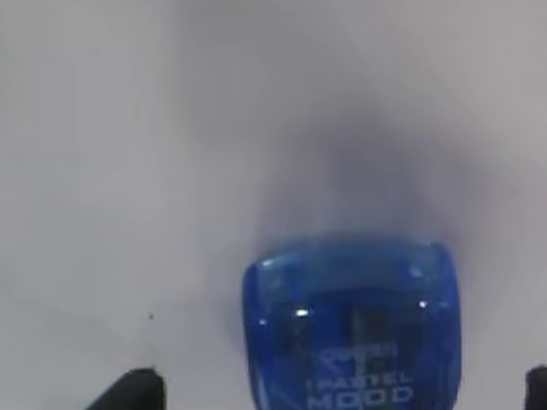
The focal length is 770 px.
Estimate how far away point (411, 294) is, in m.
0.123
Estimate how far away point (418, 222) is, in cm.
13.7
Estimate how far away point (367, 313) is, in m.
0.123
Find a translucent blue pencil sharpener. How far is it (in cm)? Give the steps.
Location: (349, 316)
Opposite edges: (249, 361), (459, 350)
Size in the image = √((459 − 249)² + (361 − 350)²) = 210 px
True size ≈ 3.4 cm
Distance from the camera = focal length × true size / size in the image = 770 × 3.4 / 210 = 12.5 cm
